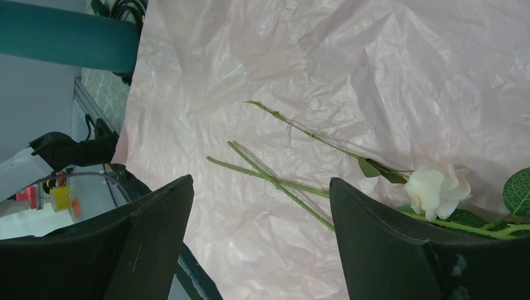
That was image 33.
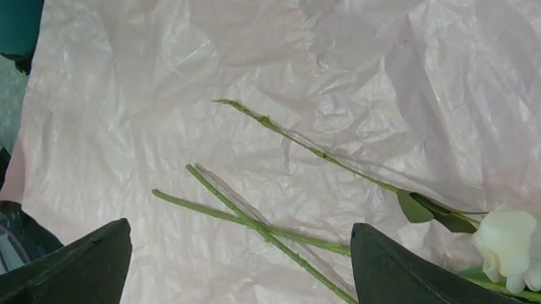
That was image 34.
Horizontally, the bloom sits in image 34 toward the right.
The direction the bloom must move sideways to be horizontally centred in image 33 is left.
